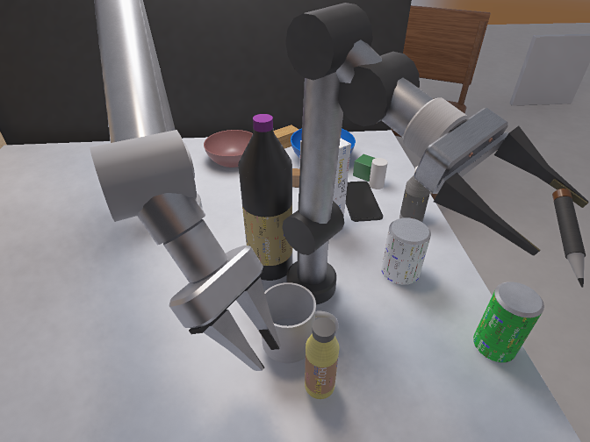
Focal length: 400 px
Comparing the block at pixel 363,167 and the marker at pixel 570,231, the smaller distance from the camera belongs to the marker.
From the lens, the bowl at pixel 227,146 is about 114 centimeters away.
The distance between the lens and the phone at pixel 362,203 is 95 centimeters.
The z-distance from the camera to the point at 236,294 is 44 centimeters.
The camera is separated from the point at 323,186 by 57 centimeters.
The photo places the point at 312,336 at a depth of 52 centimeters.
